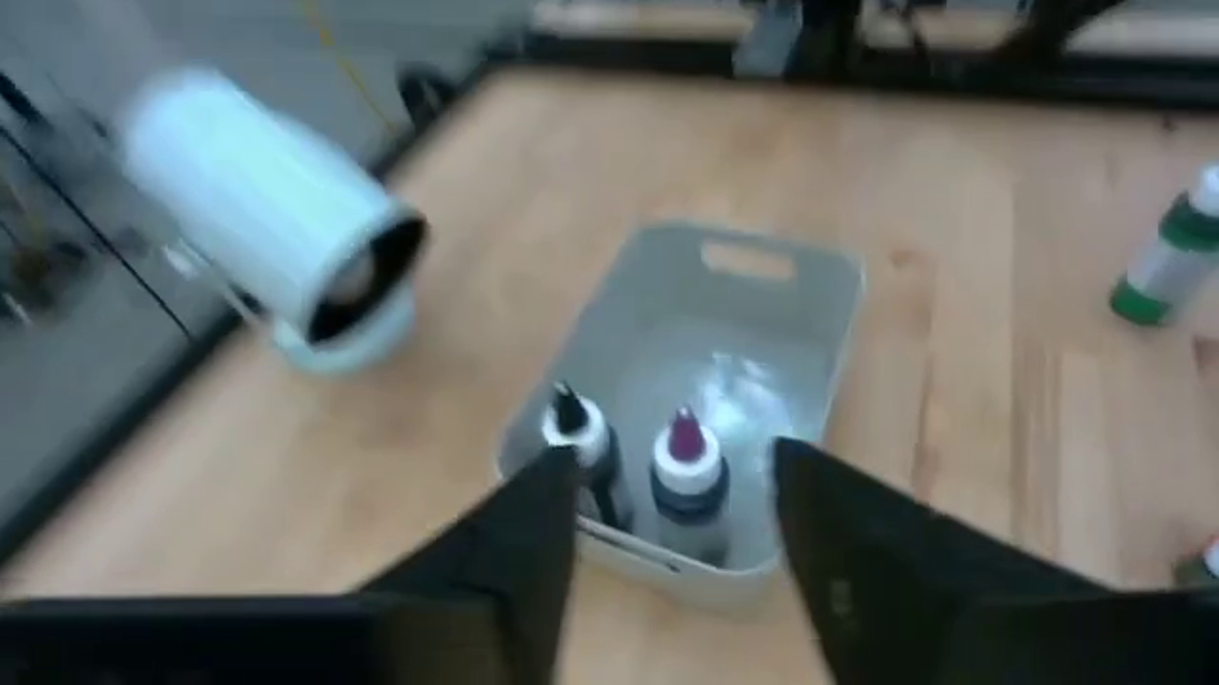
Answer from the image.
What distance separates the tray from the camera?
A. 1.78 m
B. 0.84 m
C. 0.39 m
C.
How much is the width of the large white cylinder?
A. 0.10 m
B. 0.04 m
C. 0.07 m
A.
Find which of the large white cylinder and the bottles lies farther from the camera.
A. the bottles
B. the large white cylinder
B.
